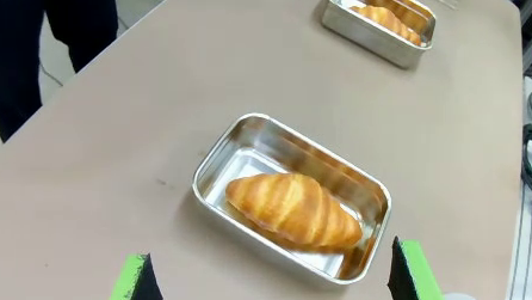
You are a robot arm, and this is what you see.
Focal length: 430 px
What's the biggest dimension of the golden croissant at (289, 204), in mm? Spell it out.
one hundred forty-three millimetres
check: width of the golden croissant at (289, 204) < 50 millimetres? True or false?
false
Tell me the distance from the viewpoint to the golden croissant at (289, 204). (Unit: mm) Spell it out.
four hundred twenty-two millimetres
